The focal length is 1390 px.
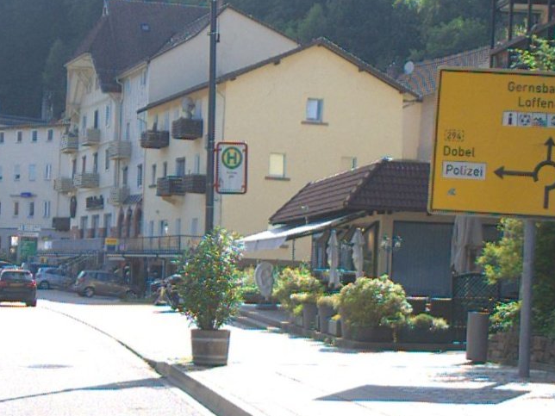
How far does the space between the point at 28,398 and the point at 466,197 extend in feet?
24.0

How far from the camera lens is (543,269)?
24.0 m

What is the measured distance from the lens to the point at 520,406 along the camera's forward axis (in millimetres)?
15140

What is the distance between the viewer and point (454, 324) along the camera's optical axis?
28988mm

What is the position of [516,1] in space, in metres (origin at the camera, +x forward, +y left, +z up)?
(54.27, -8.84, 7.36)

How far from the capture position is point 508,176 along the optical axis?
2052cm

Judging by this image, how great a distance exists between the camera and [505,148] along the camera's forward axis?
20.4 meters

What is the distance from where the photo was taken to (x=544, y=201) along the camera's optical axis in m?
20.4

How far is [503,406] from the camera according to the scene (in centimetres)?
1491

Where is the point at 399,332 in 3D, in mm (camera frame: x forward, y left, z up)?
(28958, -2462, -2448)

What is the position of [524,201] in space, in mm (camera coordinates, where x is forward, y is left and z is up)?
(20413, -3457, 65)

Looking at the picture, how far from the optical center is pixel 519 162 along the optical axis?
20493 millimetres

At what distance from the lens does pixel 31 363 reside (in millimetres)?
22479
